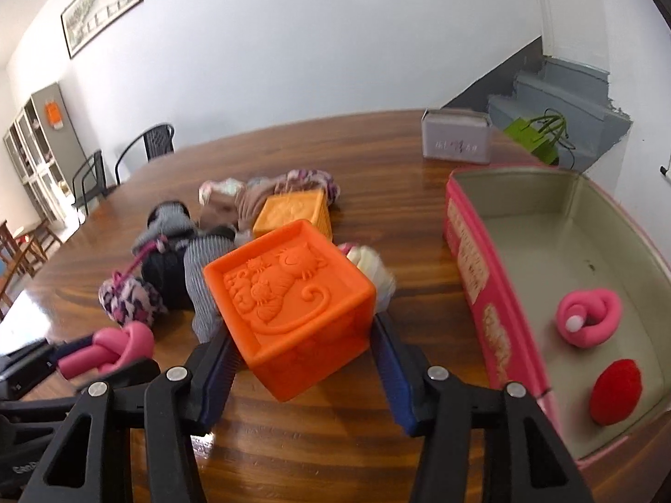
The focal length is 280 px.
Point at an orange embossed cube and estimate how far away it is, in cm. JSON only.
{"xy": [295, 304], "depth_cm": 9.9}
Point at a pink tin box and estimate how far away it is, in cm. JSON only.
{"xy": [531, 236], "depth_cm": 21.3}
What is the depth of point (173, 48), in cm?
159.4
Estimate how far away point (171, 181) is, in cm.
55.7
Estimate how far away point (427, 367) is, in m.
0.078
